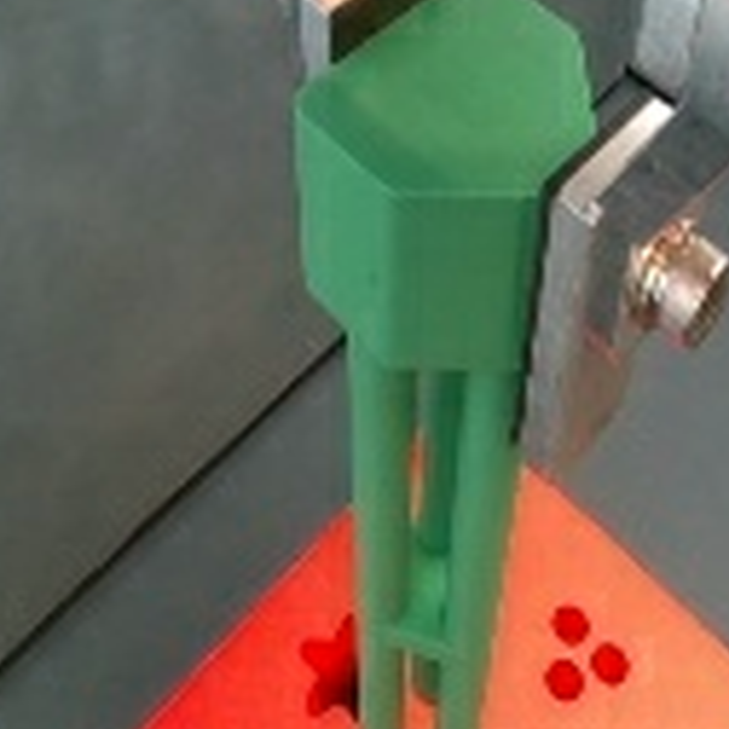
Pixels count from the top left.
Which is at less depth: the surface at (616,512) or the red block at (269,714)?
the red block at (269,714)
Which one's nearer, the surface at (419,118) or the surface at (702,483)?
the surface at (419,118)
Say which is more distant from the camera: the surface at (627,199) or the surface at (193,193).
the surface at (193,193)
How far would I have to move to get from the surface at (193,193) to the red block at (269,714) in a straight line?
20.9 centimetres
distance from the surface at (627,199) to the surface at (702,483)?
38.7 centimetres
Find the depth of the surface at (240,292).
47.6 centimetres
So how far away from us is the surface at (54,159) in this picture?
42.9 centimetres
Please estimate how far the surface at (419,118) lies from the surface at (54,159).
34.0 centimetres
